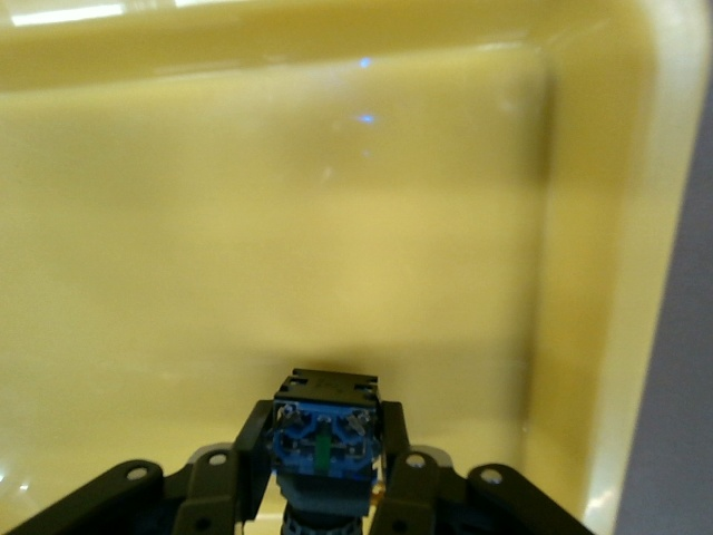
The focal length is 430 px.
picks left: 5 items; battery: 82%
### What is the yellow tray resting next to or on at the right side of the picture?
The yellow tray is by a plain grey surface.

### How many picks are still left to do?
5 items

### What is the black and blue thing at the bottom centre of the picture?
It looks like part of the robot's gripper, with black arms spreading out to both sides.

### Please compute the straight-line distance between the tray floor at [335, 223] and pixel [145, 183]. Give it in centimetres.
~6.7 cm

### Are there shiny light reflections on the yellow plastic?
Yes, there are.

